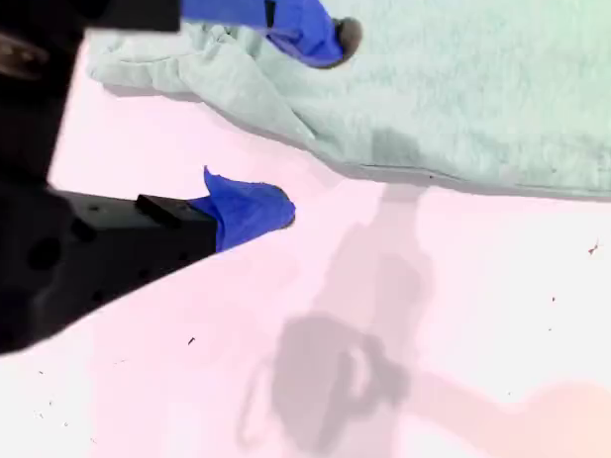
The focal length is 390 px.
From the camera, how far is the spot at pixel (344,327)? Reply in plain English.
Answer: The camera sees the spot at pixel (344,327) at a depth of 16.3 centimeters.
Quick one: depth of the spot at pixel (215,324)? Reply in plain English.
Answer: The distance from the camera to the spot at pixel (215,324) is 19.5 centimeters.
Checking: how far is the spot at pixel (181,400) from my camera right now? Reply in plain English.
Answer: The camera is separated from the spot at pixel (181,400) by 19.8 centimeters.
Which is nearer to the camera, would you say: the spot at pixel (353,326) or the spot at pixel (217,350)? Reply in plain English.
Answer: In this photo, of the spot at pixel (353,326) and the spot at pixel (217,350), the one closer to the camera is the spot at pixel (353,326).
